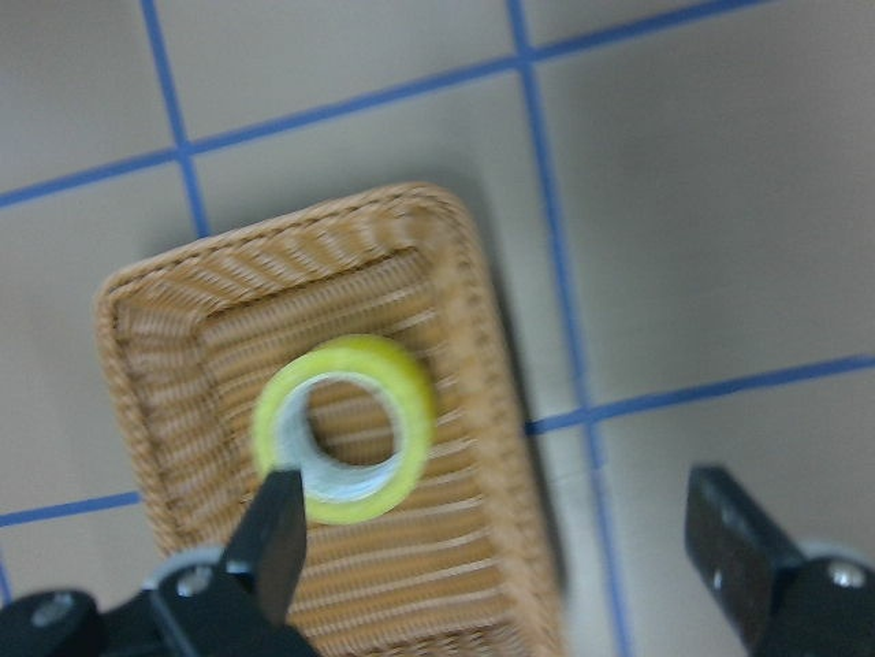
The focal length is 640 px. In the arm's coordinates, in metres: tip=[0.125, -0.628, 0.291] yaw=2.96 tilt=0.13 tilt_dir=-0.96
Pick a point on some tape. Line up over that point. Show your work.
Tape: pixel (345, 493)
Where the gripper would land: (514, 335)
Error right in the picture ≈ -0.106 m
Error up in the picture ≈ -0.093 m
Picture right, in the arm's axes = (cos(yaw), sin(yaw)) = (cos(2.96), sin(2.96)) = (-0.984, 0.181)
Picture up, in the arm's axes = (-sin(yaw), cos(yaw)) = (-0.181, -0.984)
Move = error right * picture right + error up * picture up = -0.106 * (-0.984, 0.181) + (-0.093) * (-0.181, -0.984) = (0.121, 0.072) m
New position = tip + move = (0.125, -0.628) + (0.121, 0.072) = (0.246, -0.556) m
Length of the move = sqrt(0.121^2 + 0.072^2) = 0.141 m
Lined up before moving (within 0.02 m)? 0.141 >= 0.02, so no
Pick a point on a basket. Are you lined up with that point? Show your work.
Basket: pixel (445, 575)
Where the gripper would land: (514, 335)
Error right in the picture ≈ -0.049 m
Error up in the picture ≈ -0.169 m
Picture right, in the arm's axes = (cos(yaw), sin(yaw)) = (cos(2.96), sin(2.96)) = (-0.984, 0.181)
Picture up, in the arm's axes = (-sin(yaw), cos(yaw)) = (-0.181, -0.984)
Move = error right * picture right + error up * picture up = -0.049 * (-0.984, 0.181) + (-0.169) * (-0.181, -0.984) = (0.079, 0.157) m
New position = tip + move = (0.125, -0.628) + (0.079, 0.157) = (0.204, -0.471) m
Length of the move = sqrt(0.079^2 + 0.157^2) = 0.176 m
Lined up (within 0.02 m)? 0.176 >= 0.02, so no
